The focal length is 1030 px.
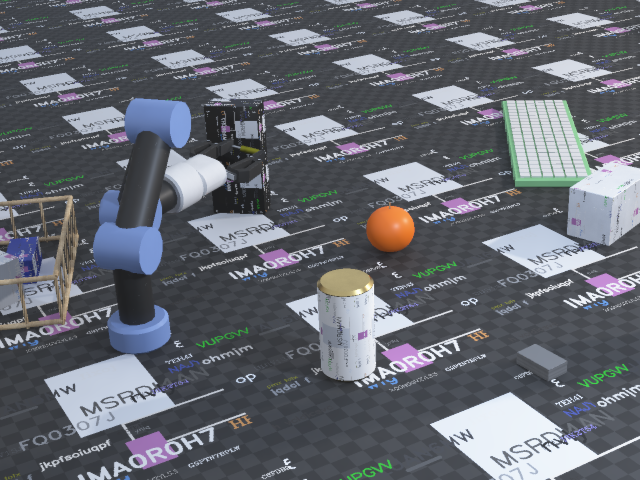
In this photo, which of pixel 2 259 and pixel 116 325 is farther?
pixel 2 259

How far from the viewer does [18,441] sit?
115.0cm

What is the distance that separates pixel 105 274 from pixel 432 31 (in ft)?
4.872

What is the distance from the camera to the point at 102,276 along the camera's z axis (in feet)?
4.957

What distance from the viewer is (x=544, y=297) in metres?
1.394

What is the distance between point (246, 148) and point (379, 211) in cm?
23.3

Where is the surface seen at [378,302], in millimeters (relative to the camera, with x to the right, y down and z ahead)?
(79, 85, 1402)

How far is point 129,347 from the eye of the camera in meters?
1.299

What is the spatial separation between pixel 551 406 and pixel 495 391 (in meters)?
0.067

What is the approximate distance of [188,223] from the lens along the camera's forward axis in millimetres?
1670

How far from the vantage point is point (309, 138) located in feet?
6.604

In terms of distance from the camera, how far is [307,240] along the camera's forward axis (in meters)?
1.591

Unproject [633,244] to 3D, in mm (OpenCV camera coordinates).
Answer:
(463, 7, 1528)

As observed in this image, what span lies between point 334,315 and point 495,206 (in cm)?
57.4

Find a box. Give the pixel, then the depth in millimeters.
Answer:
[605,204], 1504 millimeters

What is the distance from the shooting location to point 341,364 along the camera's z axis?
3.982 feet

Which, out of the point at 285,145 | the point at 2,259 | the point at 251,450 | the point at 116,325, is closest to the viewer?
the point at 251,450

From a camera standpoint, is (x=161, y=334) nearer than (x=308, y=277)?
Yes
